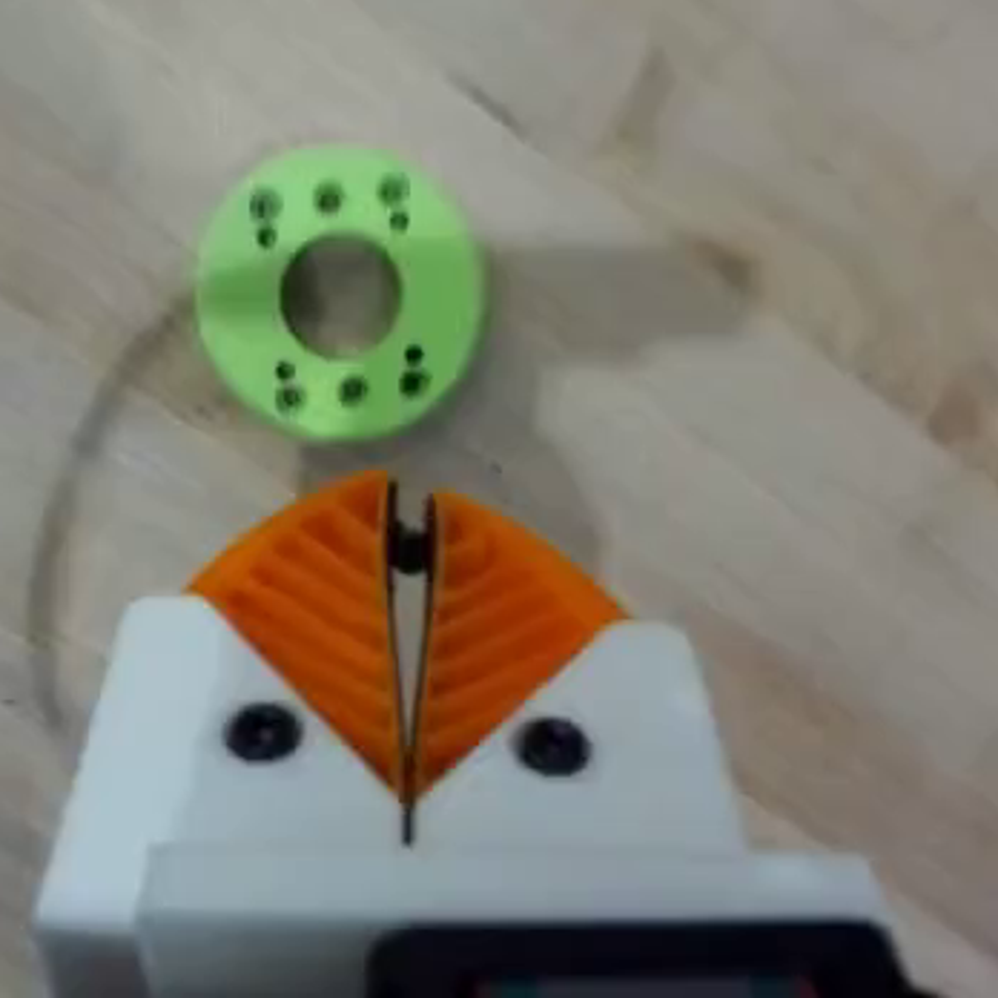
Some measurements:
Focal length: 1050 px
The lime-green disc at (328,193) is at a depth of 32 centimeters.
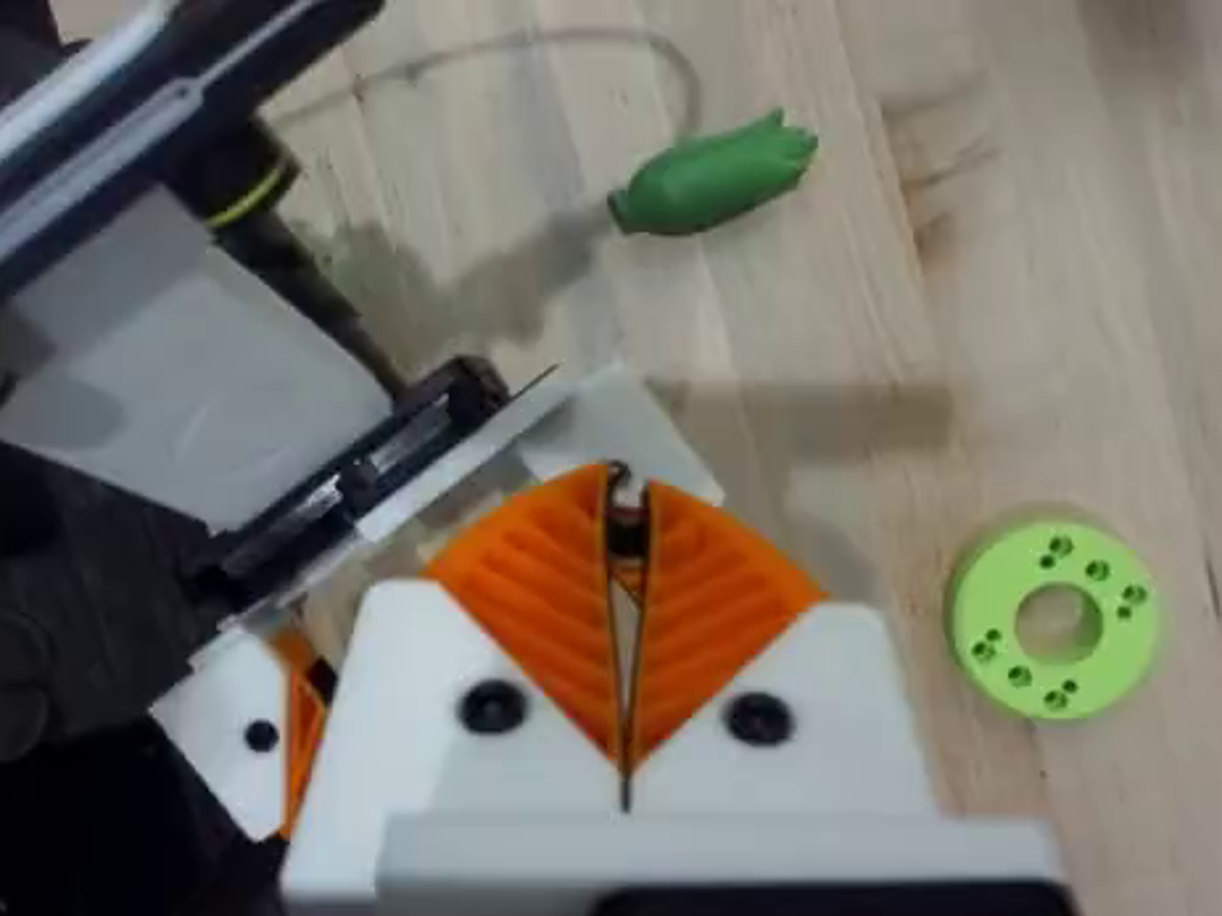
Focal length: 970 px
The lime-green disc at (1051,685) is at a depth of 42 centimeters.
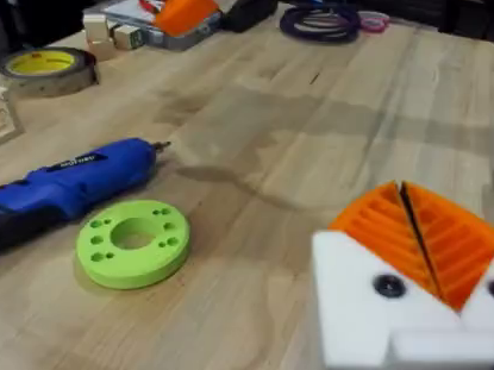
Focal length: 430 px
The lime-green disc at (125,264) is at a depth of 33 centimeters.
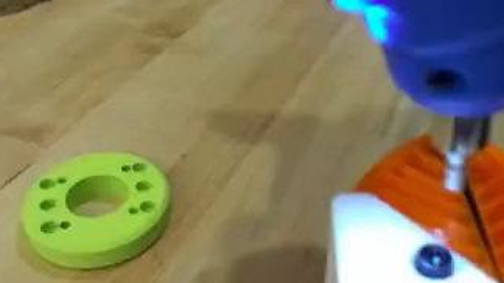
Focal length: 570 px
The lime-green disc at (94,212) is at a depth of 37 centimeters.
